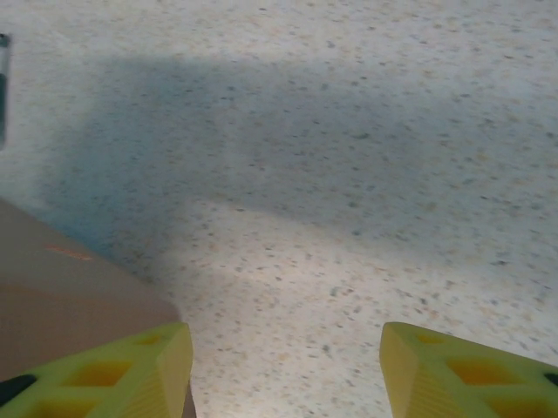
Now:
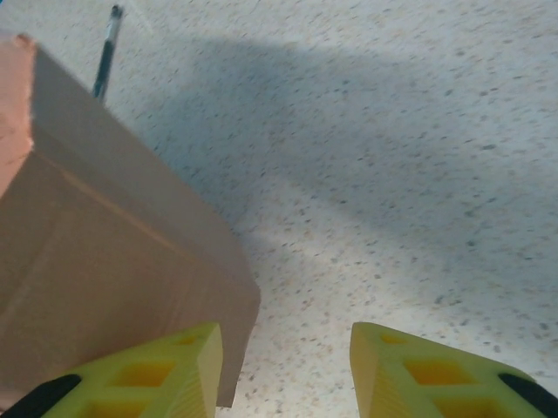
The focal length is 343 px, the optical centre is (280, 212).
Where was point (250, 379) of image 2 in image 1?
hidden
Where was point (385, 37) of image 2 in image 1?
[265, 38]
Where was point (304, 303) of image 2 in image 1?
[218, 315]
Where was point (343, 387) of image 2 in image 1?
[261, 390]
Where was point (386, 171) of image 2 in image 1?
[278, 174]
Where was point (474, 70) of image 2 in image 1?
[347, 60]
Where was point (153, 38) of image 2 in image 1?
[45, 66]
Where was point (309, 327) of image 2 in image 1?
[225, 338]
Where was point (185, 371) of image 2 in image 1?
on the gripper
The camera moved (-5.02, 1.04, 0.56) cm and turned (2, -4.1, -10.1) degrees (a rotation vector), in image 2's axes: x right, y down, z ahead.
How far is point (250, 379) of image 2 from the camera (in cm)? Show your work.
In image 1: hidden, so can't triangulate
Depth by eye ≈ 20.7 cm
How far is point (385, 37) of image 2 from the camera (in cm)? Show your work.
In image 1: (265, 38)
Lens distortion: small
With the camera's turn undone = (265, 38) rotated by (-2, 4.1, 10.1) degrees = (319, 55)
Parallax in x = 319 − 385 = -66 px
Pixels from centre = 319 − 280 = 39 px
Depth = (focal length × move right − pixels from centre × move ahead) / parallax = (343 × (-5.02) − 39 × 0.56) / (-66) = (-1721.86 − 21.84) / (-66) = -1743.7 / (-66) = 26.4 cm
